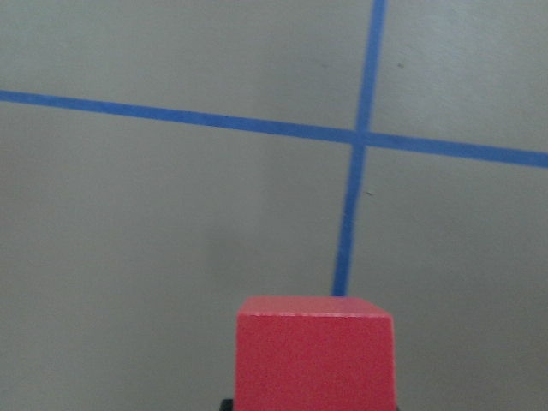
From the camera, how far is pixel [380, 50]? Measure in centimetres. Depth: 29.1 cm.
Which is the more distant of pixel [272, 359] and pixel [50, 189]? The more distant is pixel [50, 189].
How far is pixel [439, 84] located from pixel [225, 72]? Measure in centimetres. About 16.0 cm apart.
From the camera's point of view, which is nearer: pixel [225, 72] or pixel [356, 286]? Pixel [356, 286] is the nearer one.
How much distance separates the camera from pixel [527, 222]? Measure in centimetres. I'd estimate 25.2 cm.
